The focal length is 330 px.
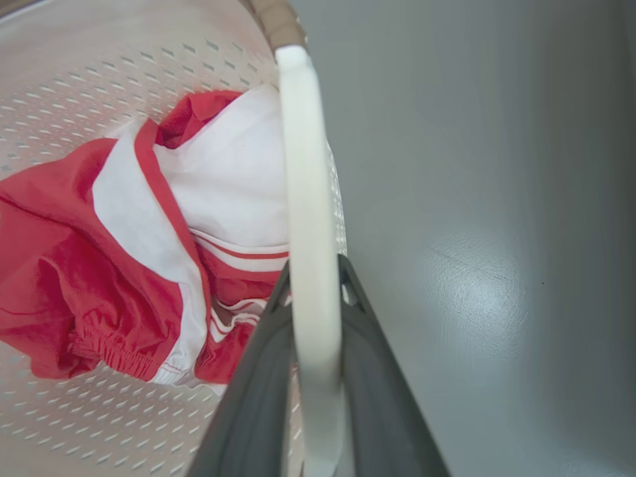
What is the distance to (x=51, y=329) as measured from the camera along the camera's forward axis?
8.19 inches

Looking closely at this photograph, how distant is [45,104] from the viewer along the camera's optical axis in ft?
0.65

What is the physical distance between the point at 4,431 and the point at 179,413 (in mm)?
118

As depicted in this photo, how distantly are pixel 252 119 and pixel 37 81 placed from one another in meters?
0.13

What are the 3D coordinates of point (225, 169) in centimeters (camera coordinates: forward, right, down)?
(18.7, -5.4, -4.0)

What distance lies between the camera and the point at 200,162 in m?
0.19

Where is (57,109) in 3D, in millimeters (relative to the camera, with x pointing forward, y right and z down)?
(202, -170, -85)

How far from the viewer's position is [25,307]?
0.20 metres

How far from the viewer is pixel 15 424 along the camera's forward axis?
204 millimetres

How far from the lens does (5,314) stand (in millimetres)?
196

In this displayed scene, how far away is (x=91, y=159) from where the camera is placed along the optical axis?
0.641ft

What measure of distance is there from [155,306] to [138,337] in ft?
0.07

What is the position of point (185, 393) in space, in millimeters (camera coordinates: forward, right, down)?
(224, -93, 109)

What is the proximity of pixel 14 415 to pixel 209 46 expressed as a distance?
0.897 feet

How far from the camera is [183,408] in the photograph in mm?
217

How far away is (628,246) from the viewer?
0.20 metres

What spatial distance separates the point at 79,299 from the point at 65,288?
11mm

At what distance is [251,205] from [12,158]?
7.31 inches
